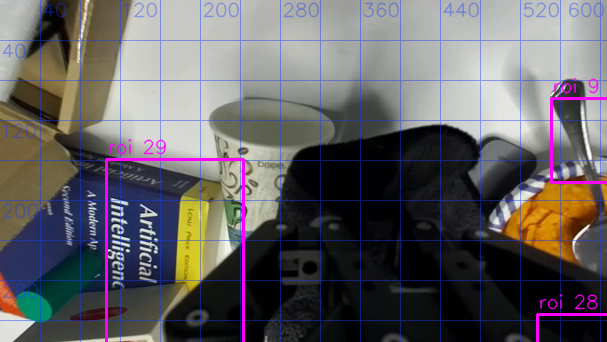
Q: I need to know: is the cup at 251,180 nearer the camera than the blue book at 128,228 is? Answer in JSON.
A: {"estimate": true}
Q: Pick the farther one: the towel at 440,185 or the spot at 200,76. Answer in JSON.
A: {"estimate": "spot at 200,76"}
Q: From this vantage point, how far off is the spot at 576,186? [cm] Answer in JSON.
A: {"estimate_cm": 24.6}
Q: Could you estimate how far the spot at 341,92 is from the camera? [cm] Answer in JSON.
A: {"estimate_cm": 28.0}
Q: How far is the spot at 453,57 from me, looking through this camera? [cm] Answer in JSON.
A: {"estimate_cm": 25.9}
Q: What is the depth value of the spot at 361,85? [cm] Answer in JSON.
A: {"estimate_cm": 27.6}
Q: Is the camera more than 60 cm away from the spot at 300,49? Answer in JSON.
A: {"estimate": false}
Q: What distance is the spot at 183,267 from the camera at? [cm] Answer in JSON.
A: {"estimate_cm": 31.2}
